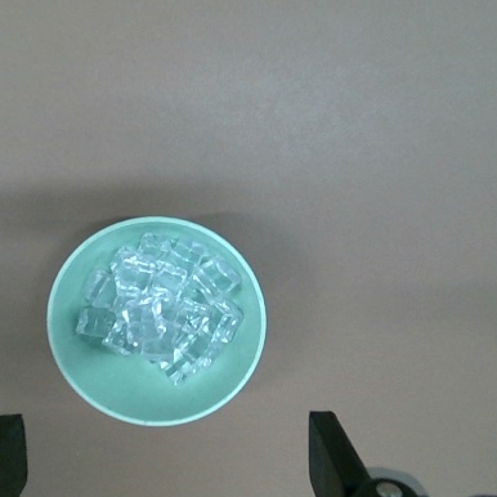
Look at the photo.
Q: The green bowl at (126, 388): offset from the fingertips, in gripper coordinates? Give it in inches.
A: The gripper should go 1.4 in left, 2.3 in down and 6.5 in forward.
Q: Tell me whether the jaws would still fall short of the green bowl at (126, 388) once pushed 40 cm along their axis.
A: no
